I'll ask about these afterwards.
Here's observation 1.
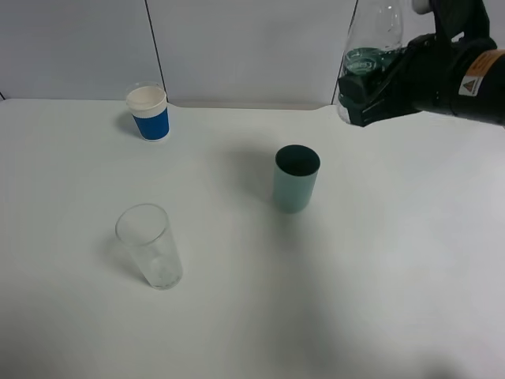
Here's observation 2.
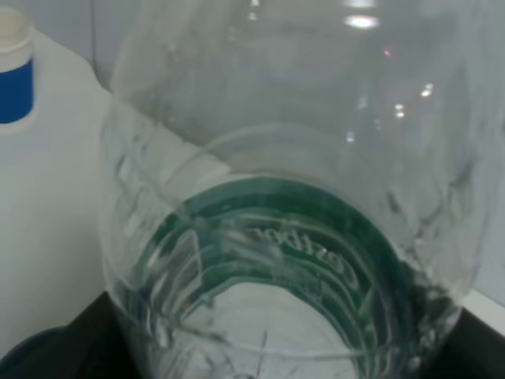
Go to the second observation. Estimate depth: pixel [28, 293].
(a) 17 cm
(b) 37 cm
b
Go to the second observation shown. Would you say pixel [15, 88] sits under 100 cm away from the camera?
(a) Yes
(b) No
a
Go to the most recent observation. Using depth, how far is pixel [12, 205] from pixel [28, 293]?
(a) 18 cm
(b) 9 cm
b
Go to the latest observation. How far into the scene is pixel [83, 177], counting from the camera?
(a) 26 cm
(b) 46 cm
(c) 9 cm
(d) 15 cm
b
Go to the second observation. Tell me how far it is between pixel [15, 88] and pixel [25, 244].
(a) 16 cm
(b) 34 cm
a
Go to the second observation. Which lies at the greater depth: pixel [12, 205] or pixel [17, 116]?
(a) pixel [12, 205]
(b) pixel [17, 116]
b
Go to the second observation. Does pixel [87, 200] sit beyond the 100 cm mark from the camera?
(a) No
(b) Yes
a
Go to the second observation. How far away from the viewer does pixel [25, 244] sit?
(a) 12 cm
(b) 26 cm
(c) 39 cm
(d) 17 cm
c
